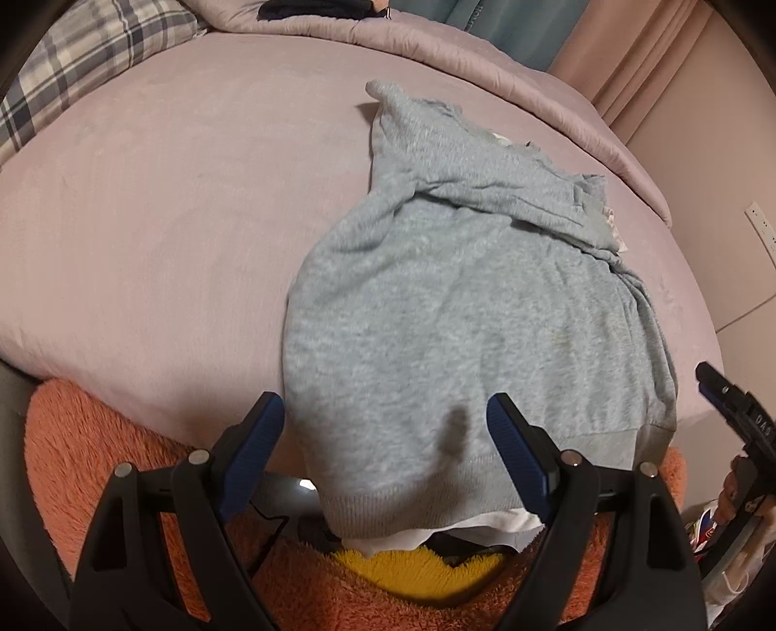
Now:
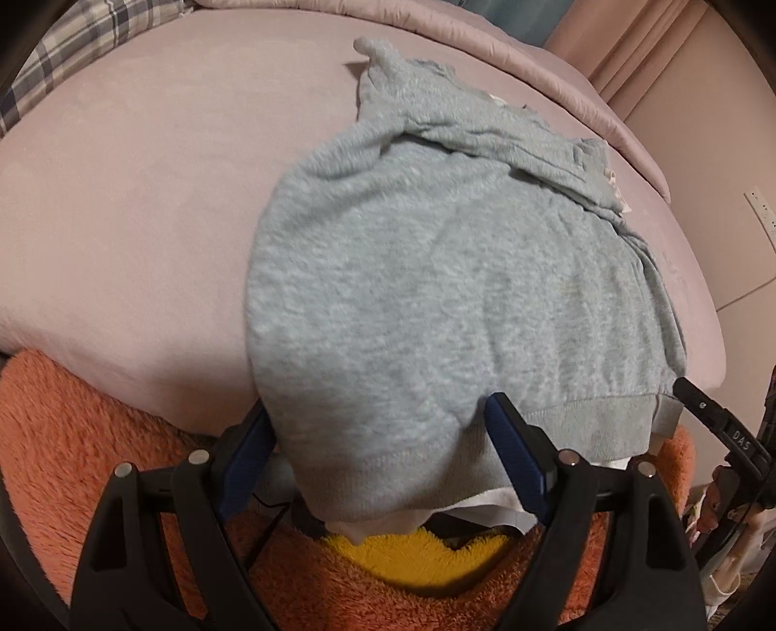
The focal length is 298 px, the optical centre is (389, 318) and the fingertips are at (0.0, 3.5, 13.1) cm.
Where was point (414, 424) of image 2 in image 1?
[420, 462]
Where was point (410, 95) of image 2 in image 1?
[420, 149]
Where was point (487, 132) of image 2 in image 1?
[491, 185]
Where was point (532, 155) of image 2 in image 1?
[533, 206]
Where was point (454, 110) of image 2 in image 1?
[460, 162]
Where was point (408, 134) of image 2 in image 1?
[418, 192]
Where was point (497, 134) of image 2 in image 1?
[501, 186]
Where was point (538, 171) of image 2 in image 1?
[537, 221]
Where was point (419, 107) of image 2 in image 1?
[429, 162]
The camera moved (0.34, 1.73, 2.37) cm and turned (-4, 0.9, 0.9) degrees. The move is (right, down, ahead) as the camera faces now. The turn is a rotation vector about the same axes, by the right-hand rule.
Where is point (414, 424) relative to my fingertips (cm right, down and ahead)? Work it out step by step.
Match in image 1: (420, 462)
Lens distortion: too large to triangulate
Depth by eye ~ 10.0 cm
Right of the camera ~ 0.9 cm
Down from the camera ~ 3.7 cm
Offset = (right, down, depth) - fingertips = (0.9, 3.7, 10.0) - (0.0, 3.5, 13.1) = (0.9, 0.2, -3.1) cm
Between the fingers? maybe
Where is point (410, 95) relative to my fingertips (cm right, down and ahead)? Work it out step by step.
Match in image 1: (420, 149)
Lens distortion: too large to triangulate
Depth by eye ~ 18.0 cm
Right of the camera ~ 1.6 cm
Down from the camera ~ -16.9 cm
Offset = (right, down, depth) - fingertips = (1.6, -16.9, 18.0) - (0.0, 3.5, 13.1) = (1.6, -20.4, 4.9) cm
Between the fingers? no
